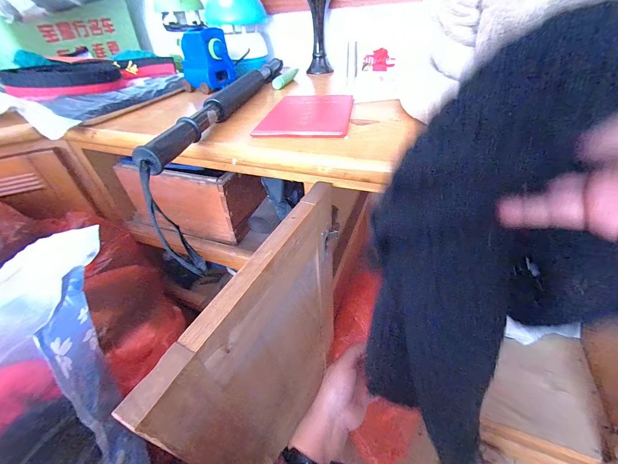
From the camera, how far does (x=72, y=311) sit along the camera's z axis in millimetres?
328

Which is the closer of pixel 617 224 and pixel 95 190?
pixel 617 224

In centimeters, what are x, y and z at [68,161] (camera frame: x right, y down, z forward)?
(-46.1, -13.4, 51.0)

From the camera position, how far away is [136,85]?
1.666 feet

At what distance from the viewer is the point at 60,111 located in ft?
1.25

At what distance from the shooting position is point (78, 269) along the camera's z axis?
27.4 centimetres

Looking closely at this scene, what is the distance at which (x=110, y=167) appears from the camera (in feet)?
1.77

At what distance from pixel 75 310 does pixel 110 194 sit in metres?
0.35

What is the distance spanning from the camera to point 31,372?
32.3cm

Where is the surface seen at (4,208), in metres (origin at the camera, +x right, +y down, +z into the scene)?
(-0.520, -0.040, 0.454)

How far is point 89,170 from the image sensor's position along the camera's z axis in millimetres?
536

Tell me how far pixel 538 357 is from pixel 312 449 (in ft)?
2.38

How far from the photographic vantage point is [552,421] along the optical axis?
642 millimetres

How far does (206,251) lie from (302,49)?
1.779 feet

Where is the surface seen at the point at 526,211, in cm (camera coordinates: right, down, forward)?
(14.5, -1.4, 17.7)

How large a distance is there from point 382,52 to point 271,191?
381 mm

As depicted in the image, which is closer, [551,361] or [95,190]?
[95,190]

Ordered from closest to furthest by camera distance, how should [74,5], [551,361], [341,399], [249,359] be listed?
[249,359] < [341,399] < [74,5] < [551,361]

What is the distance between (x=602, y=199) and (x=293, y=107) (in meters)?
0.38

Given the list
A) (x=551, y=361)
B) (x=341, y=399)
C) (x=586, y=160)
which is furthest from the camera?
(x=551, y=361)

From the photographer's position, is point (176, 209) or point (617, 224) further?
point (176, 209)

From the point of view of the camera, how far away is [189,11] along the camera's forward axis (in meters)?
0.59

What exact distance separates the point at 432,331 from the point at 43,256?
1.267 ft
